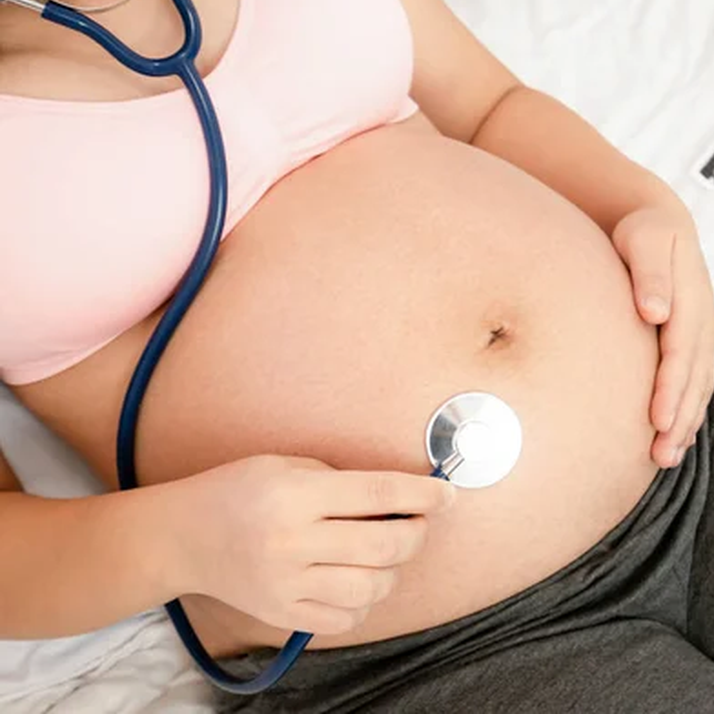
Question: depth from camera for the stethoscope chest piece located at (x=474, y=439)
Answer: 68.2 cm

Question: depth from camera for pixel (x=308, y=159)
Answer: 75.4 cm

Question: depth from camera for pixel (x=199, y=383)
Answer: 68.9 cm

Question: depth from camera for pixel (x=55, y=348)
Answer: 68.8 cm

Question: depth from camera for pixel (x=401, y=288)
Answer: 70.8 cm

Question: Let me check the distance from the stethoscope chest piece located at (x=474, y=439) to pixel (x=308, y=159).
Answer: 17.3 cm

